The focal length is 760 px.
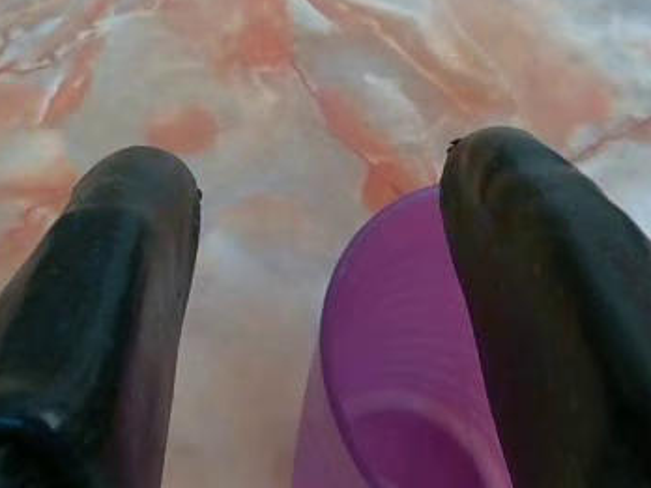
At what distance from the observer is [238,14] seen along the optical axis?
0.28m

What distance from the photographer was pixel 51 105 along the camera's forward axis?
0.791 feet

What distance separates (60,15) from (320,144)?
105mm

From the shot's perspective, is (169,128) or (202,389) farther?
(169,128)

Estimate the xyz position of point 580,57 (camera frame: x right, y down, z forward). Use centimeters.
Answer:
(10.4, -7.7, 31.6)

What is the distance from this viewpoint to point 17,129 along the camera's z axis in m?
0.23

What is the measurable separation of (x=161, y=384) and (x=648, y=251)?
0.166 ft

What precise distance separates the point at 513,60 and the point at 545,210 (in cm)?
24.4

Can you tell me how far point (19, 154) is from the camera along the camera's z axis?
0.23 m

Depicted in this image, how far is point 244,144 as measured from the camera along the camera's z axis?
24.8cm

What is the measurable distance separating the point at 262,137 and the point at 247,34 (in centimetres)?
5.2

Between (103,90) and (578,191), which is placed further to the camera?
(103,90)

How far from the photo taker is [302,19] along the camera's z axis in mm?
291

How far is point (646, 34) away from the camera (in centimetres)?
33.7

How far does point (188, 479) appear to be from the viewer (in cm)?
18.1

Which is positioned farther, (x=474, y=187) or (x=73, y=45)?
(x=73, y=45)

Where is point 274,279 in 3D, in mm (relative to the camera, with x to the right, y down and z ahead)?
(-15, 10, 219)
